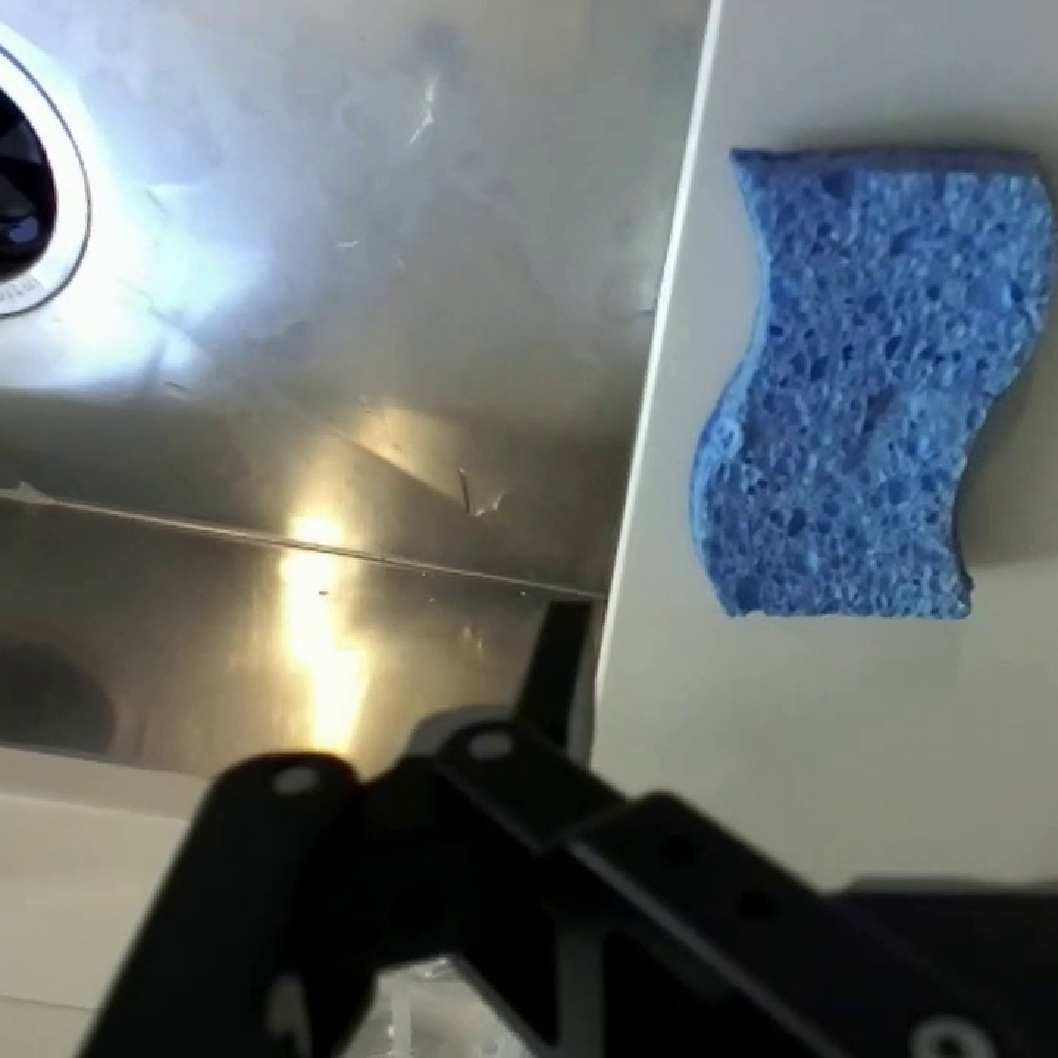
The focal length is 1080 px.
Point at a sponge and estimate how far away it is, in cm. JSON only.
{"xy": [879, 384], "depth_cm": 23.8}
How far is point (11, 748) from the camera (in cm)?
34.5
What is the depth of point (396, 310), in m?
0.429
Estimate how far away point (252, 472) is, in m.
0.467
